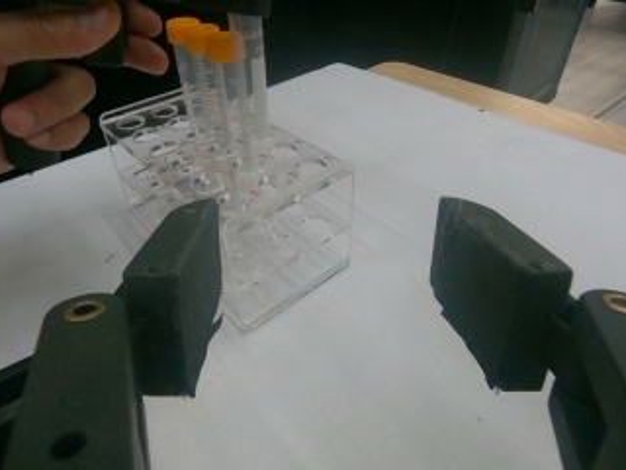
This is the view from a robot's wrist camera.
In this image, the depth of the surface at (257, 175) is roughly 22.0 cm.
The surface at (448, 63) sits 136.9 cm from the camera.
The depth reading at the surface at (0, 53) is 16.0 cm.
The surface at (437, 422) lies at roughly 19.1 cm from the camera.
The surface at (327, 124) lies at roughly 41.4 cm from the camera.
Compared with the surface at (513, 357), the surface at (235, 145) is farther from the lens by 16.3 cm.
